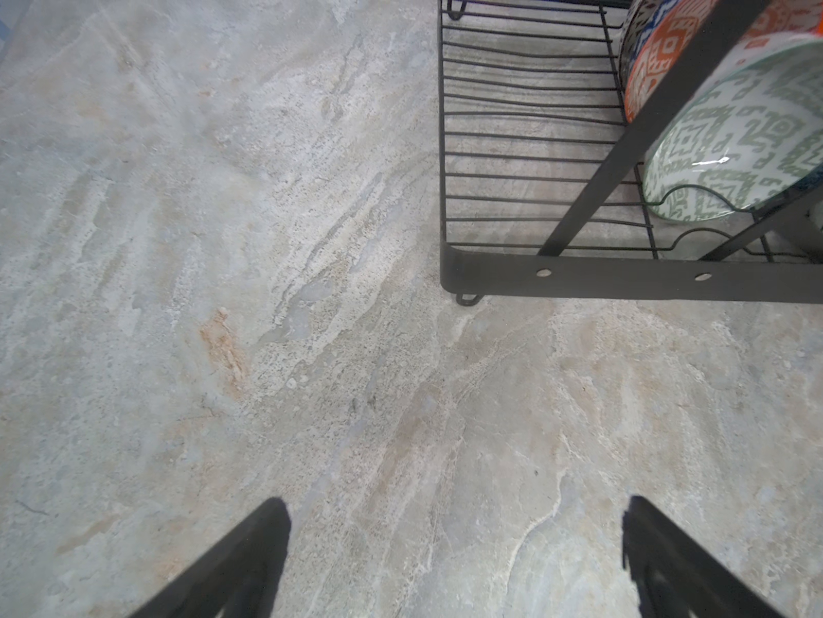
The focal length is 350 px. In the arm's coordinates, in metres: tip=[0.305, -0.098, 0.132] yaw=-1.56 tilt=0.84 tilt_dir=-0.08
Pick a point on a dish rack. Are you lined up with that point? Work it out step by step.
Dish rack: at (544, 132)
Spot straight below the gripper: (438, 480)
Gap right in the picture ≈ 0.088 m
Gap up in the picture ≈ 0.254 m
Picture right, in the arm's axes = (cos(yaw), sin(yaw)) = (cos(-1.56), sin(-1.56)) = (0.011, -1.000)
Picture up, in the arm's axes = (-sin(yaw), cos(yaw)) = (1.000, 0.011)
Move = gap right * picture right + gap up * picture up = 0.088 * (0.011, -1.000) + 0.254 * (1.000, 0.011) = (0.255, -0.085) m
Target = tip + move = (0.305, -0.098) + (0.255, -0.085) = (0.560, -0.183) m
Distance to move = sqrt(0.255^2 + (-0.085)^2) = 0.269 m
Lined up (within 0.02 m)? 0.269 >= 0.02, so no
